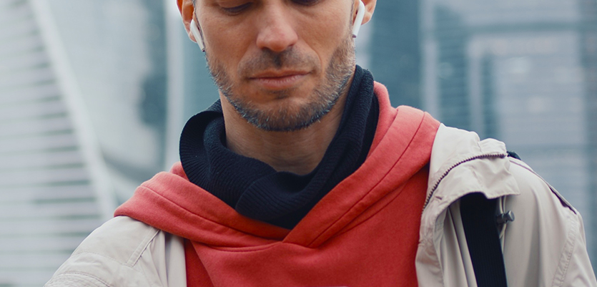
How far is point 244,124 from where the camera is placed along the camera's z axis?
1.57 meters

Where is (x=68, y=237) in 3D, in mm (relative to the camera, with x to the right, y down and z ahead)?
(-18421, 7545, 69952)

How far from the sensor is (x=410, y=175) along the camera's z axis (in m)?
1.47

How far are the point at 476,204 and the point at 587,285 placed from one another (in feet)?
0.68

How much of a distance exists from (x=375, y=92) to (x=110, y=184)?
2679 inches

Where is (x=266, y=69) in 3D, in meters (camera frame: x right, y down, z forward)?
(-0.05, -0.12, 1.44)

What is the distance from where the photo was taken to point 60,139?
67731 millimetres

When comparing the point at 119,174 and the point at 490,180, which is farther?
the point at 119,174

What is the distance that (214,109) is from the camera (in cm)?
179

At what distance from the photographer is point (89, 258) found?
1.43 m

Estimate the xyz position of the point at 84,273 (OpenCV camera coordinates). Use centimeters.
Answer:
(-34, 21, 140)

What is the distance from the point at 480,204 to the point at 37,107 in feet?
229

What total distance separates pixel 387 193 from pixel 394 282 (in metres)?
0.14

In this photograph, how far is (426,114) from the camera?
1576 millimetres

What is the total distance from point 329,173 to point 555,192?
370 mm

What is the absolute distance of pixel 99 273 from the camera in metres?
1.40

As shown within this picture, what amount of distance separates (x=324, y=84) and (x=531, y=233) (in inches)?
15.9

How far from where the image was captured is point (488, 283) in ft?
4.63

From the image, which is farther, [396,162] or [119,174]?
[119,174]

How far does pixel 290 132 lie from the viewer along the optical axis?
1543 millimetres

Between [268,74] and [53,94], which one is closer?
[268,74]
